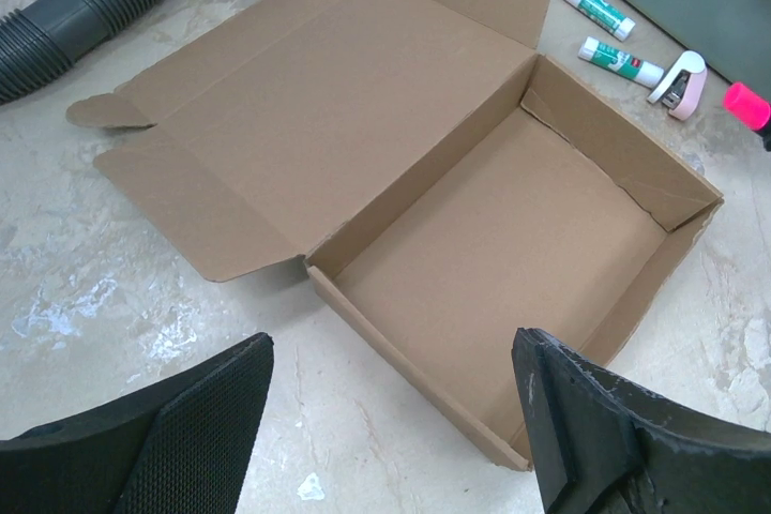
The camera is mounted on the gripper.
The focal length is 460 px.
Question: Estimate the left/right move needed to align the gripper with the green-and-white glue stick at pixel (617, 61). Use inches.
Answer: Probably 7.7 in right.

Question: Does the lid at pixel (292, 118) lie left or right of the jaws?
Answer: Left, judging by the image.

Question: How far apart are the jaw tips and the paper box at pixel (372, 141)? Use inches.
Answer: Around 8.7 in to the paper box at pixel (372, 141).

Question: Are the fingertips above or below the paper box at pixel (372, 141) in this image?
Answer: The fingertips appear below the paper box at pixel (372, 141) in the image.

